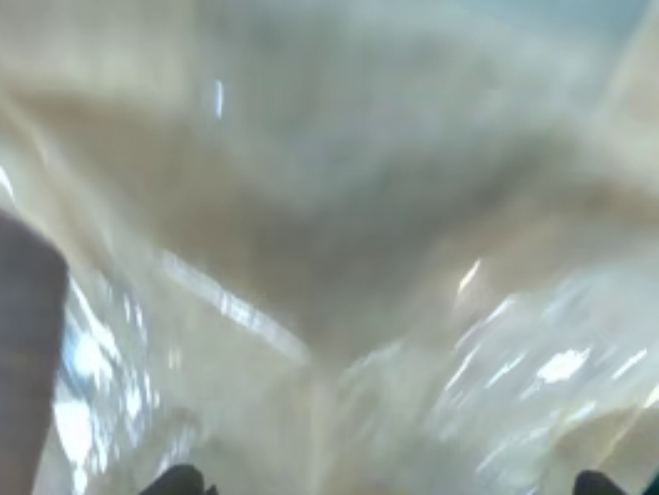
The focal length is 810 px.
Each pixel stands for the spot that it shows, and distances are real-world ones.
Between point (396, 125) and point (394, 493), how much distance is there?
0.086 m

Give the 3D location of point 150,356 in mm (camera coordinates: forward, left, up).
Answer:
(181, 39, -24)

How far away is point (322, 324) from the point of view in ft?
0.569

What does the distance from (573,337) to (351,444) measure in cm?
5.4

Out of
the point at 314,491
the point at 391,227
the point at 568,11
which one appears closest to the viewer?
the point at 568,11

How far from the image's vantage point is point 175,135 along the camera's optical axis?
162mm

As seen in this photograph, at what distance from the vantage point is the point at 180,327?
0.177 metres

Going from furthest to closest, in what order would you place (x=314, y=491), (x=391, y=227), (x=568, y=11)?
1. (x=314, y=491)
2. (x=391, y=227)
3. (x=568, y=11)

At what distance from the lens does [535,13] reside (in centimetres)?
14.6

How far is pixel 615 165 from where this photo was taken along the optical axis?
6.13 inches

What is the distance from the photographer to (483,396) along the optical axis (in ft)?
0.573

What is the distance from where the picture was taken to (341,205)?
0.165 metres

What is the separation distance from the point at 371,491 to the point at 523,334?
0.052 metres

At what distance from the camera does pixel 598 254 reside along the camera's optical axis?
0.161m

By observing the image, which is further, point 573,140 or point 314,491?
point 314,491

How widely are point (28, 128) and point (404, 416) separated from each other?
9.9cm

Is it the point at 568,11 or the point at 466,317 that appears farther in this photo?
the point at 466,317

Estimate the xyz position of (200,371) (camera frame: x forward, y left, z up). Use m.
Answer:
(0.180, 0.028, -0.027)

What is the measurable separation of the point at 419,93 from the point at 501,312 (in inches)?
1.93

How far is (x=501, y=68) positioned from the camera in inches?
5.93

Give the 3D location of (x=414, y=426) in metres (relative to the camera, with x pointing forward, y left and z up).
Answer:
(0.179, -0.019, -0.039)

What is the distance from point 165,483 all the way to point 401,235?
0.089 metres

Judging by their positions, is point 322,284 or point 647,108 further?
point 322,284
